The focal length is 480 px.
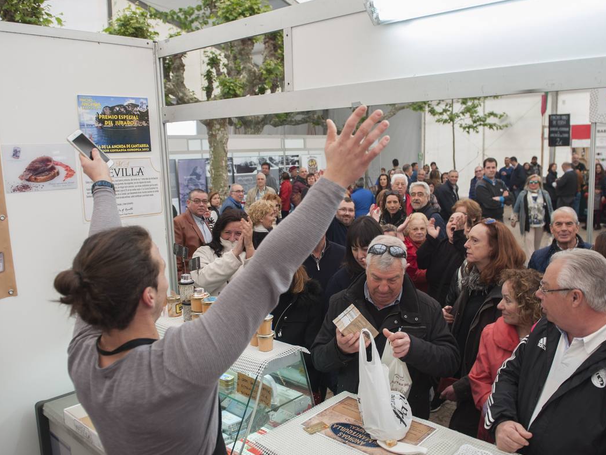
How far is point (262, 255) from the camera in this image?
106cm

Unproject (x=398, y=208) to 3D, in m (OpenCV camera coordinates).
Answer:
(1.22, -0.24, 6.11)

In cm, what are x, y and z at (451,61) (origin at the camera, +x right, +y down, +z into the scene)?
(80, -89, 256)

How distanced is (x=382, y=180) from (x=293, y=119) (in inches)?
251

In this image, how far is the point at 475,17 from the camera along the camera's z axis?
246 centimetres

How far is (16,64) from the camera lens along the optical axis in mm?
2987

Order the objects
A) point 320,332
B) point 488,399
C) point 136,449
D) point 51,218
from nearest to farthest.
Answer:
point 136,449 < point 488,399 < point 320,332 < point 51,218

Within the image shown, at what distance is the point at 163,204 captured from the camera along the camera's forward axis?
380cm

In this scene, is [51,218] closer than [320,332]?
No

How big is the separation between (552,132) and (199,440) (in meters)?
11.0

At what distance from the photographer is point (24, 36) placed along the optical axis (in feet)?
9.86

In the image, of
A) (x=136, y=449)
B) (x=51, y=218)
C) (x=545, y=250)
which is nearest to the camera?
(x=136, y=449)

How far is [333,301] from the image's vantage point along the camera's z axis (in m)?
2.73

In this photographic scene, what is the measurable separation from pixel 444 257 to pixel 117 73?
303cm

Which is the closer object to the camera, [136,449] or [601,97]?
[136,449]

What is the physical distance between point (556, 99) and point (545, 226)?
8.76 meters

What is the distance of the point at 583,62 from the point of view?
7.12ft

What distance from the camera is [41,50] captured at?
309 centimetres

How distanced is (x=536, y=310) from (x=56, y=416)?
2.88m

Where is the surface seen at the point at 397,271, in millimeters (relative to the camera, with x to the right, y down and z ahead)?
(495, 229, 2510)

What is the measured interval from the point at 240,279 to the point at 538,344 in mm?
1547

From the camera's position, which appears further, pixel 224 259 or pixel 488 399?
pixel 224 259

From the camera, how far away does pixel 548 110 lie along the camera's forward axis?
18188 mm
